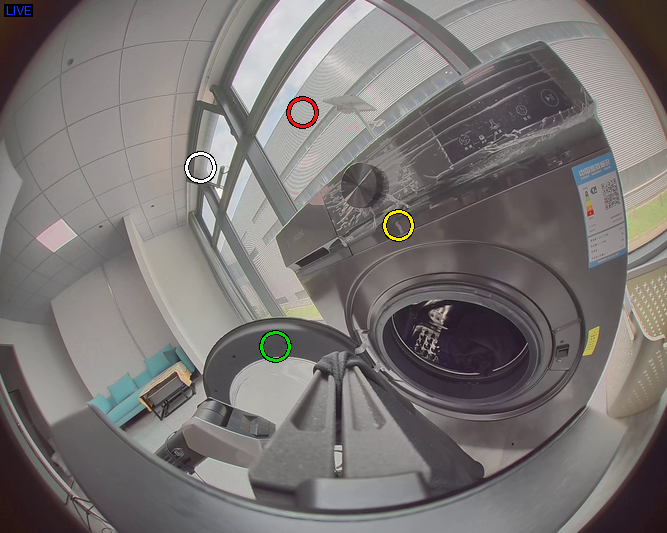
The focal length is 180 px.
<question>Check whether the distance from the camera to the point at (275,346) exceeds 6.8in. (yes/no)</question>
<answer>Yes</answer>
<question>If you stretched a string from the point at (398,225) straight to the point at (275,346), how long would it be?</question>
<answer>Approx. 13.2in</answer>
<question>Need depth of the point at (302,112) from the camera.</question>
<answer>Approx. 40.3in</answer>
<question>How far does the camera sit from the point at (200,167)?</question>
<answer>Approx. 81.5in</answer>
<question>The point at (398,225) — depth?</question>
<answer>Approx. 8.7in</answer>
